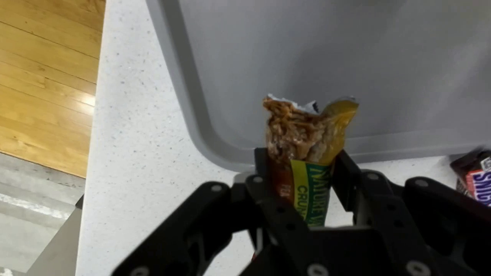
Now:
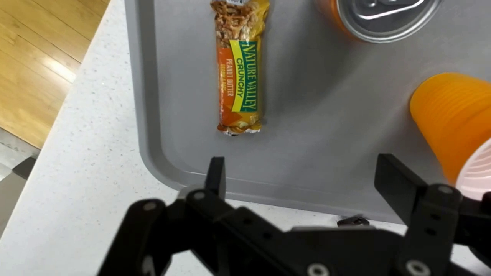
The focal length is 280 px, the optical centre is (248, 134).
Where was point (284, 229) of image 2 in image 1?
hidden
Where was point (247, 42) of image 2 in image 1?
moved
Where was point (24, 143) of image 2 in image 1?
[78, 179]
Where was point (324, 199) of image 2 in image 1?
[427, 140]
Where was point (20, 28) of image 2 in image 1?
[45, 71]
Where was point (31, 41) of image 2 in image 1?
[58, 80]
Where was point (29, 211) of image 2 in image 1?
[94, 235]
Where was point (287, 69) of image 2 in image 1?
out of view
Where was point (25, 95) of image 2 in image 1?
[67, 133]
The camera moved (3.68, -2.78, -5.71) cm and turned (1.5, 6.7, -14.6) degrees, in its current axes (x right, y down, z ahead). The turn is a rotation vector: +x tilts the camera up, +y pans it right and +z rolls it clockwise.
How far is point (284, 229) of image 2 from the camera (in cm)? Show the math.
In image 1: hidden, so can't triangulate
Estimated depth ≈ 38.0 cm
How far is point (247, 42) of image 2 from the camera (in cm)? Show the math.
In image 1: it moved, so can't triangulate
Estimated depth ≈ 23.7 cm
